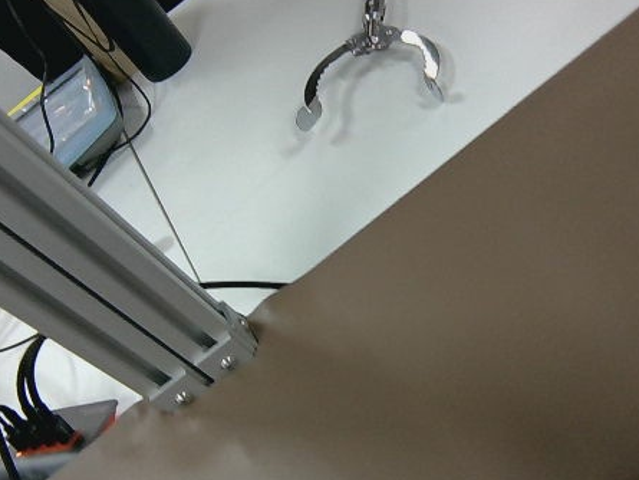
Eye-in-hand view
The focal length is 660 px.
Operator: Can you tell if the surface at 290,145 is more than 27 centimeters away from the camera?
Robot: Yes.
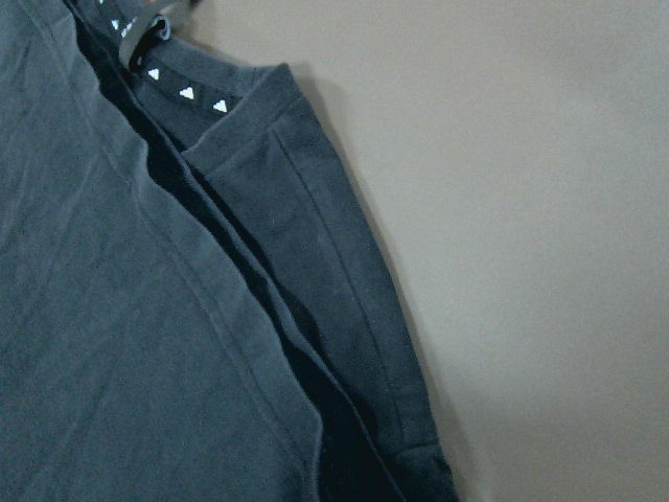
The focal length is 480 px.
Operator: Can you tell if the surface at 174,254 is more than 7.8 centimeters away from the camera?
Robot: Yes.
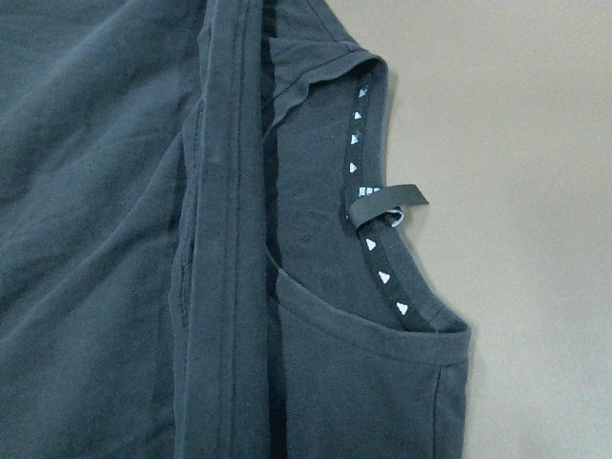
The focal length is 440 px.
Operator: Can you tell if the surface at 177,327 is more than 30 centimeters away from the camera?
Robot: No.
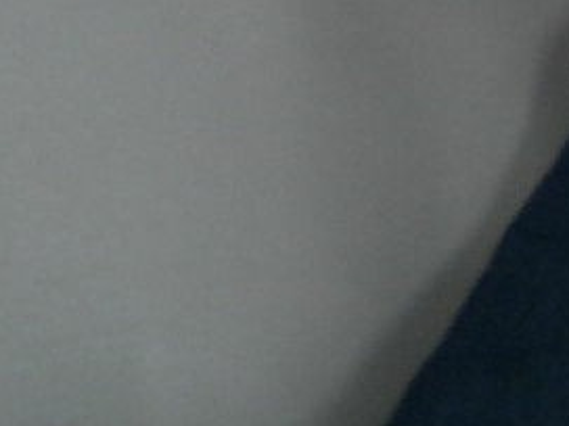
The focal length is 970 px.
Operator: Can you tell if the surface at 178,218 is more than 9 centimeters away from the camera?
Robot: Yes.
